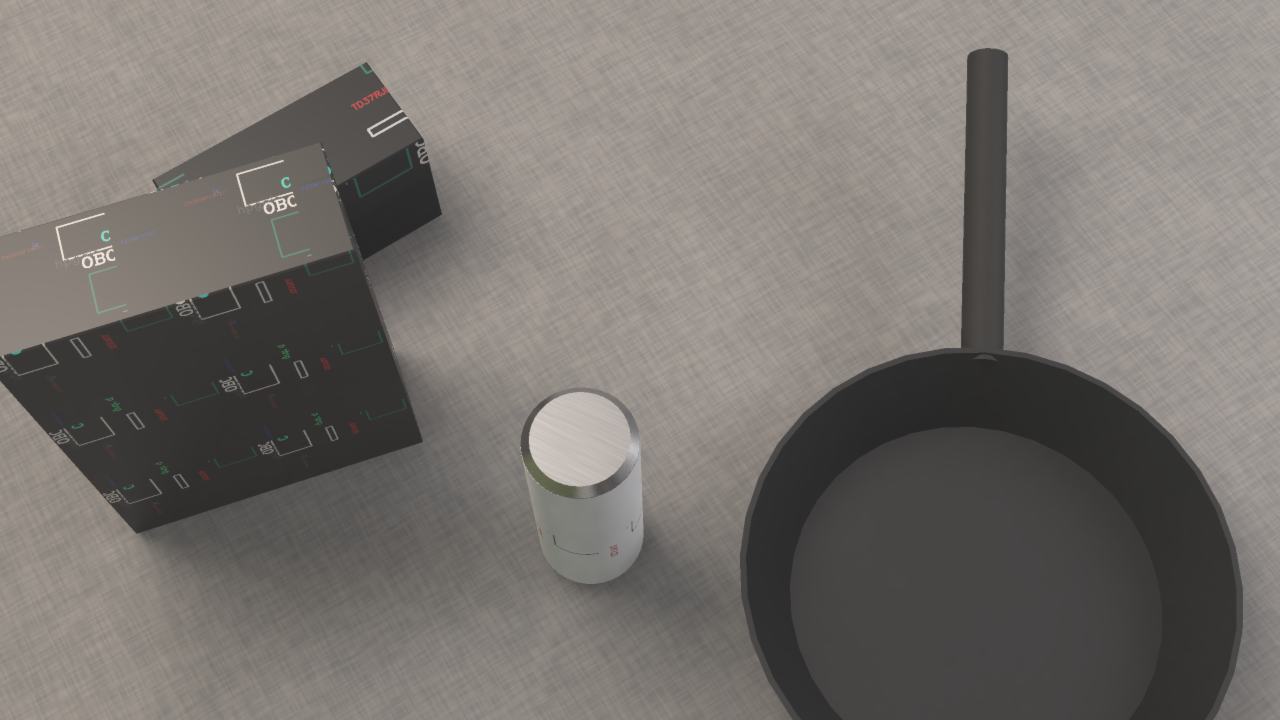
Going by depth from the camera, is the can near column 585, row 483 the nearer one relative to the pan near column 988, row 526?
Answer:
yes
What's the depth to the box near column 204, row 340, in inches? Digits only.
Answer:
27.7
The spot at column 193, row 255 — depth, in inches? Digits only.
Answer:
26.8
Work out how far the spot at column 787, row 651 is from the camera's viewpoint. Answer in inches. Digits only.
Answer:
31.6
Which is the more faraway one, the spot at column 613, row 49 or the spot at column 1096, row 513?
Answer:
spot at column 613, row 49
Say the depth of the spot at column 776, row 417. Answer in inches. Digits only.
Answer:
34.5
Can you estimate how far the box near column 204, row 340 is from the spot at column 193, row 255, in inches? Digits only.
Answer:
1.6
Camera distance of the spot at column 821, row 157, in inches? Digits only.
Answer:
37.1
